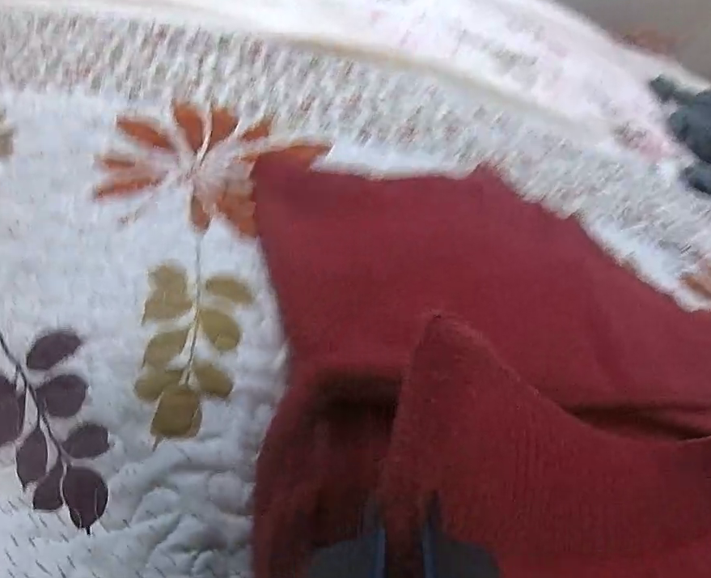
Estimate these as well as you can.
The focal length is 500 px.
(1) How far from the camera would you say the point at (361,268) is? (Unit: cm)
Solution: 29 centimeters.
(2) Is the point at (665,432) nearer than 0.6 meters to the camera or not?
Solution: Yep.
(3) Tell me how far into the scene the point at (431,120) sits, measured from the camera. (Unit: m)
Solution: 0.48 meters.
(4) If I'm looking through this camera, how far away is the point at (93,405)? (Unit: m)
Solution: 0.19 meters.
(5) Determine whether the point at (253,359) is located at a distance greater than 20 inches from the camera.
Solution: Nope.
